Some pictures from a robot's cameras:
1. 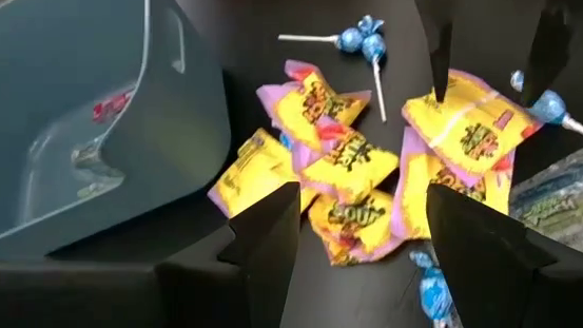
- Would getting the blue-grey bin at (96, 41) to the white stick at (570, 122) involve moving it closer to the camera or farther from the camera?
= closer
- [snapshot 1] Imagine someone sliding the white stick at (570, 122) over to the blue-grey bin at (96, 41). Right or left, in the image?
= left
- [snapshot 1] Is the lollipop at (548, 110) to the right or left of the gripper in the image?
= right
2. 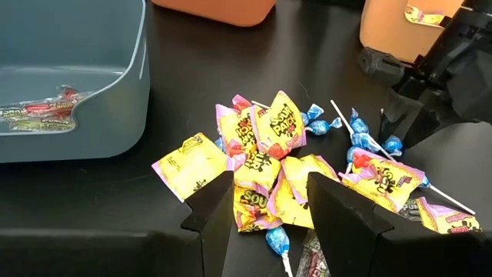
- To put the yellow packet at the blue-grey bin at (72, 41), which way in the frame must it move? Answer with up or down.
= up
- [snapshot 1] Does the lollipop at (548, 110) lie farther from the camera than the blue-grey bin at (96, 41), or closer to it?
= closer
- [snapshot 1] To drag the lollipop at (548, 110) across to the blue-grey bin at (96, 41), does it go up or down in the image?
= up
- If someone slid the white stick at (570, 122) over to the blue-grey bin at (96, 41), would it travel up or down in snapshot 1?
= up
